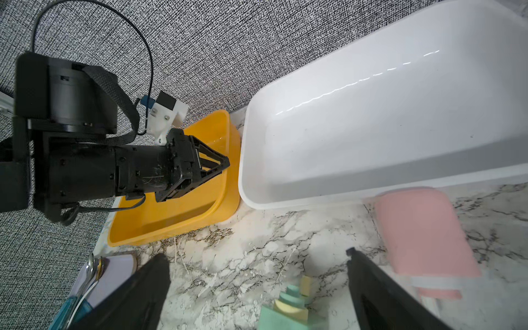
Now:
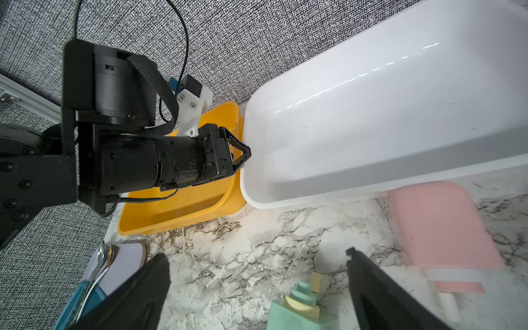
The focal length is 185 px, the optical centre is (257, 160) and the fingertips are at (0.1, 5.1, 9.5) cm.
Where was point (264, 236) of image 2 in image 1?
[256, 242]
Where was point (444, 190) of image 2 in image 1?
[426, 196]
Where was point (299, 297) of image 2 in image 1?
[288, 300]
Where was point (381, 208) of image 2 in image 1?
[366, 210]
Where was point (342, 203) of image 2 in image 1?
[330, 206]
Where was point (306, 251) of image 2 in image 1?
[296, 255]
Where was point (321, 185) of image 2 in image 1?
[317, 187]
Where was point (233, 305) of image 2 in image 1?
[225, 313]
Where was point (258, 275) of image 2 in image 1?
[249, 282]
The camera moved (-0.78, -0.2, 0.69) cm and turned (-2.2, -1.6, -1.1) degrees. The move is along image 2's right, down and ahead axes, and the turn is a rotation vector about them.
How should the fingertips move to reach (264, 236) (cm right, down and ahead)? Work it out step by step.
In image 1: (256, 242)
Lens distortion: small
Corrected for the turn = (256, 242) rotated by (2.2, 1.6, 1.1) degrees = (260, 234)
Disparity in x = 260 - 264 = -4 px, too small to triangulate
Estimated depth ≈ 31.2 cm
Right of the camera ≈ 1.3 cm
Down from the camera ≈ 12.0 cm
Offset = (right, down, depth) - fingertips = (1.3, 12.0, 31.2) - (0.1, 5.1, 9.5) = (1.2, 6.9, 21.7) cm
Would the fingertips close on that exact spot? no
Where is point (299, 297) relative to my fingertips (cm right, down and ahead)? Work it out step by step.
In image 1: (288, 300)
Lens distortion: small
Corrected for the turn = (288, 300) rotated by (2.2, 1.6, 1.1) degrees = (290, 290)
Disparity in x = 290 - 299 = -9 px, too small to triangulate
Estimated depth ≈ 18.5 cm
Right of the camera ≈ 4.3 cm
Down from the camera ≈ 12.8 cm
Offset = (right, down, depth) - fingertips = (4.3, 12.8, 18.5) - (0.1, 5.1, 9.5) = (4.2, 7.7, 9.0) cm
Would the fingertips close on that exact spot? no
